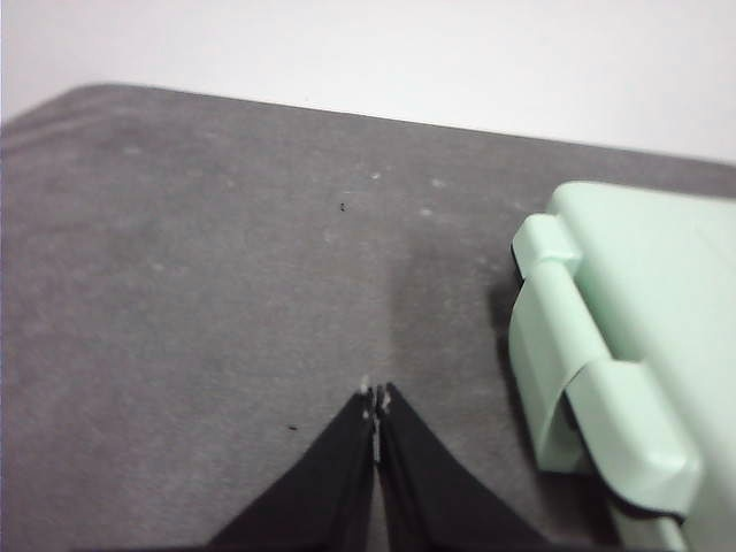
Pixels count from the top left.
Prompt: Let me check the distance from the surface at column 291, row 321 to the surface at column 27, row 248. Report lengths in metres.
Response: About 0.187 m

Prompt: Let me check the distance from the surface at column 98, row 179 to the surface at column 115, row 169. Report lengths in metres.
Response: About 0.024 m

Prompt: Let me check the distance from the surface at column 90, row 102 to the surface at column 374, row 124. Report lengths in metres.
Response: About 0.328 m

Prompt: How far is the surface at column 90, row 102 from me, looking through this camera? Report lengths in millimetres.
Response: About 592 mm

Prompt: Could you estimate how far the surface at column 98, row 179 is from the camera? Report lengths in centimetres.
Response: About 43.9 cm

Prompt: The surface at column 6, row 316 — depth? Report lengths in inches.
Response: About 11.6 in

